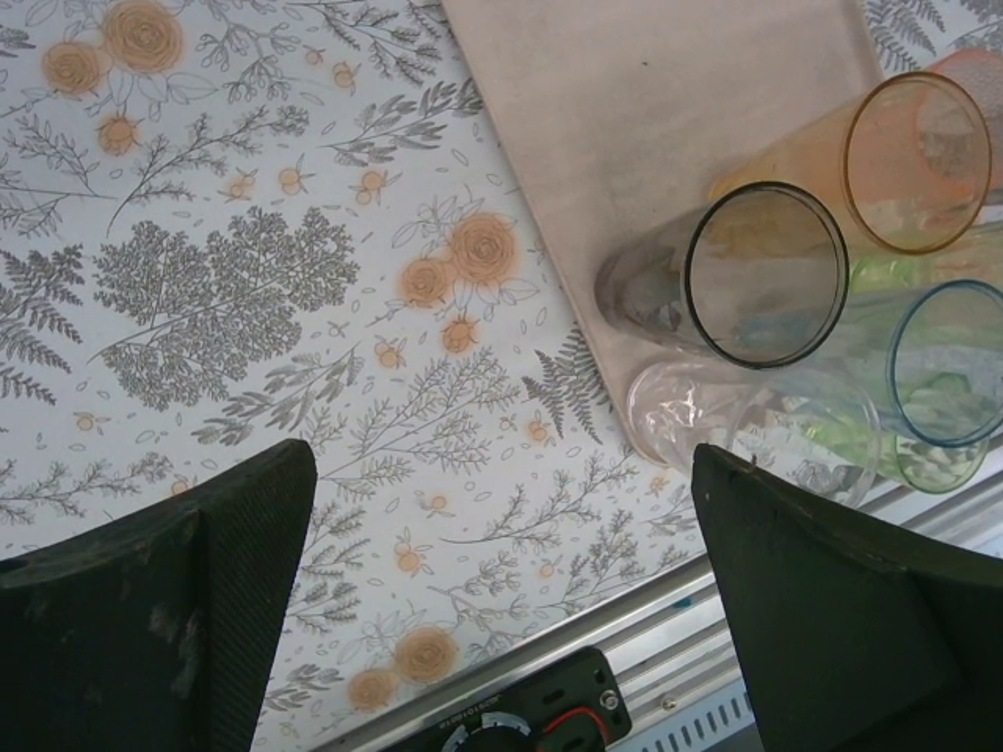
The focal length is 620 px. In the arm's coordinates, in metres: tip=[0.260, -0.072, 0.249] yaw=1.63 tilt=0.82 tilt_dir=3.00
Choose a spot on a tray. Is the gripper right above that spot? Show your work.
Tray: pixel (624, 102)
Where the gripper would land: (424, 382)
Error right in the image ≈ 0.130 m
Error up in the image ≈ 0.179 m
Image right, in the arm's axes = (cos(yaw), sin(yaw)) = (cos(1.63), sin(1.63)) = (-0.059, 0.998)
Image up, in the arm's axes = (-sin(yaw), cos(yaw)) = (-0.998, -0.059)
Move = error right × image right + error up × image up = 0.130 × (-0.059, 0.998) + 0.179 × (-0.998, -0.059) = (-0.186, 0.119) m
Target = tip + move = (0.260, -0.072) + (-0.186, 0.119) = (0.074, 0.047) m
Distance to move = √((-0.186)² + 0.119²) = 0.221 m
Lined up (within 0.02 m)? 0.221 ≥ 0.02, so no
